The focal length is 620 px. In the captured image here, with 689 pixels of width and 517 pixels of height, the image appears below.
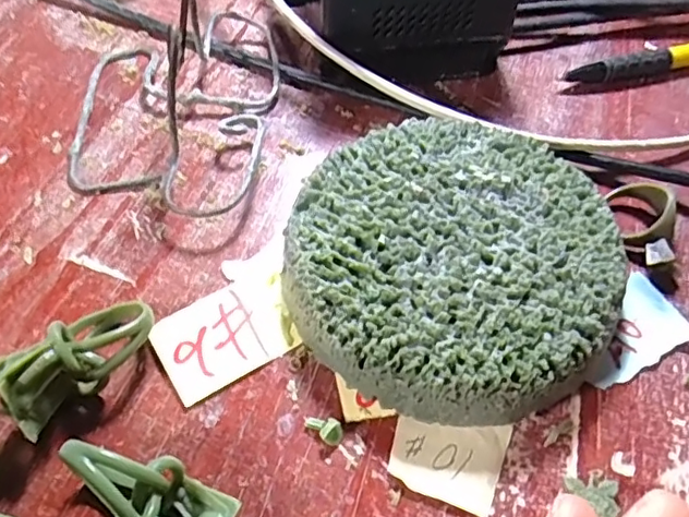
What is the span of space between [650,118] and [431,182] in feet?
0.389

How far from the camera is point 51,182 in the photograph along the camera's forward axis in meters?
0.228

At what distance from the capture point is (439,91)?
0.263 metres

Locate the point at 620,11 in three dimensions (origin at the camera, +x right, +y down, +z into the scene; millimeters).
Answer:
(124, -110, 279)

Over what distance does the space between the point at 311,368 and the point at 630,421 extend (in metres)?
0.095

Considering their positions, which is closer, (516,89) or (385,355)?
(385,355)

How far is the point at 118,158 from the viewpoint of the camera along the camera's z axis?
0.236m

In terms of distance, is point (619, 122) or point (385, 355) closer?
point (385, 355)

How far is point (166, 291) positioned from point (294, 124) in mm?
86

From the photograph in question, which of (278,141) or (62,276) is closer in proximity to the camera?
(62,276)

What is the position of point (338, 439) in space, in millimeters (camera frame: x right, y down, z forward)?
(-2, 51, 177)

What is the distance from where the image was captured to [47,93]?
254 millimetres

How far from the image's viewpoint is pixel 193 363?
0.613 feet

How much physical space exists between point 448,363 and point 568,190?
0.075m

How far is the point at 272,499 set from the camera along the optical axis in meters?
0.168

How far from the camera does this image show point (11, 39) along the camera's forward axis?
27.2 cm

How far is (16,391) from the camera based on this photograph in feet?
0.528

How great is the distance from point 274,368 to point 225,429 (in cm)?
2.3

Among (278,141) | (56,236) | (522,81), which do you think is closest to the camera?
(56,236)

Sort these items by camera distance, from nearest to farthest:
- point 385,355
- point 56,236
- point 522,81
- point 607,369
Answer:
point 385,355
point 607,369
point 56,236
point 522,81

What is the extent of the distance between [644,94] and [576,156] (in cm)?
5.9

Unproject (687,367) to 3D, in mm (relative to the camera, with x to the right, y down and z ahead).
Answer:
(106, 34, 194)

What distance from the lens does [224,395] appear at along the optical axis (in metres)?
0.184
